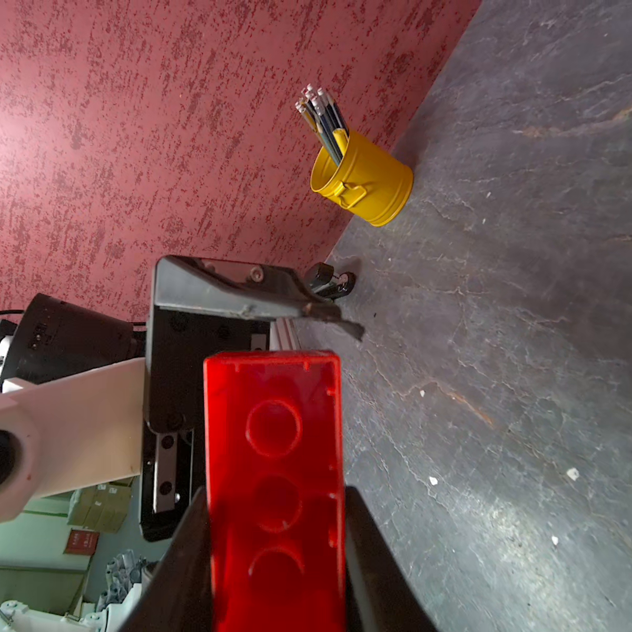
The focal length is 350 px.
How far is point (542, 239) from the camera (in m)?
0.313
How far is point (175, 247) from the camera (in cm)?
68.1
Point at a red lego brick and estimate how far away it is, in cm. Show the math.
Location: (273, 398)
Opposite edges: (207, 494), (343, 490)
Apparent size = √((343 - 207)² + (494 - 490)²) = 136 px
True size ≈ 3.0 cm
Distance = focal length × true size / apparent size = 350 × 3.0 / 136 = 7.7 cm
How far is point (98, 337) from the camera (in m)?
0.208
